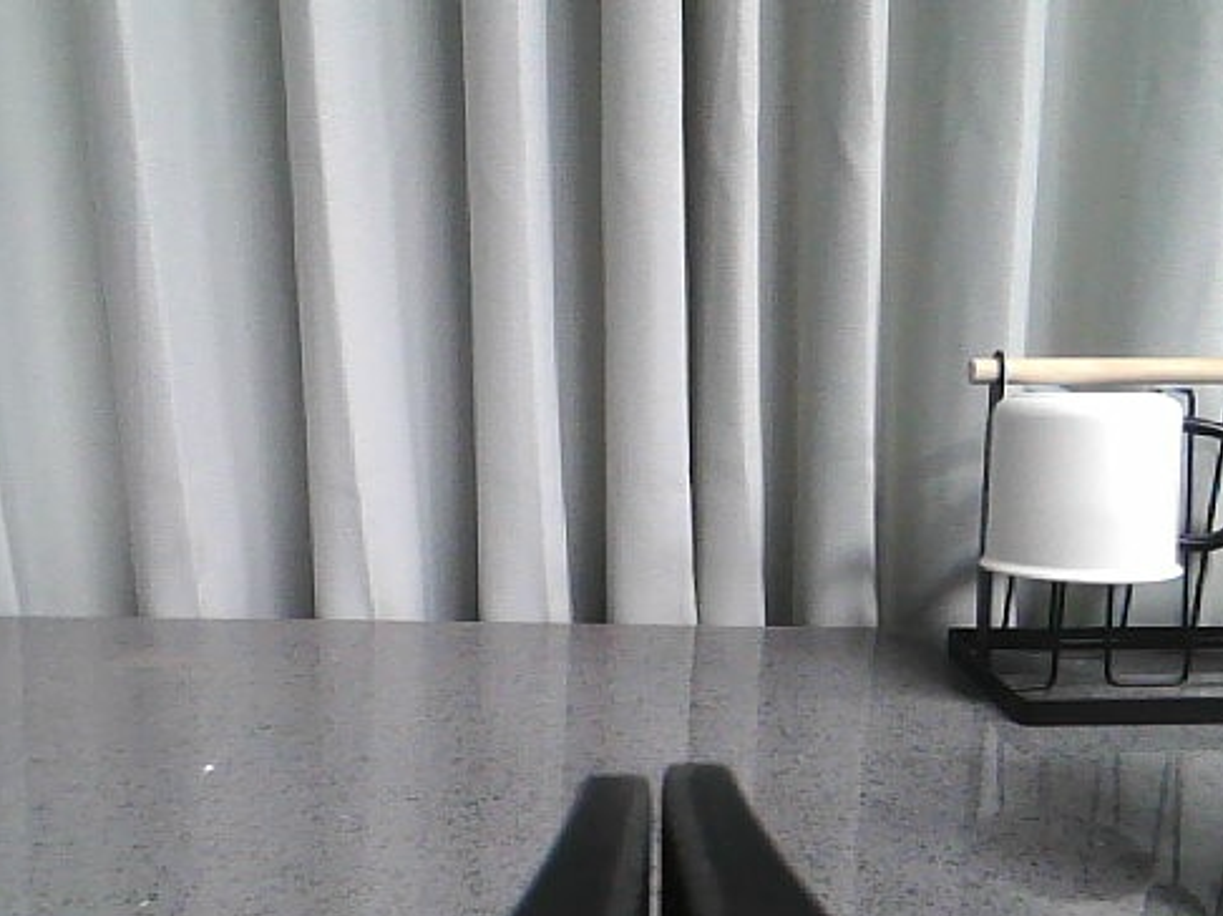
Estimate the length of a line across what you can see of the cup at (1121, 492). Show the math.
True span: about 8.9 cm
Opposite edges: (1121, 393), (1121, 582)
Apparent span = 582 - 393 = 189 px
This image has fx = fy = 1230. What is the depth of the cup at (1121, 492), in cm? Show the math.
Depth = focal length * true span / apparent span = 1230 * 8.9 / 189 = 57.9 cm
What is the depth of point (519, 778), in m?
0.541
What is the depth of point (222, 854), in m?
0.469
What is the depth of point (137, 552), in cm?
80.7
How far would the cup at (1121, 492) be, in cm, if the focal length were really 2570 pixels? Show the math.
Depth = focal length * true span / apparent span = 2570 * 8.9 / 189 = 121.0 cm
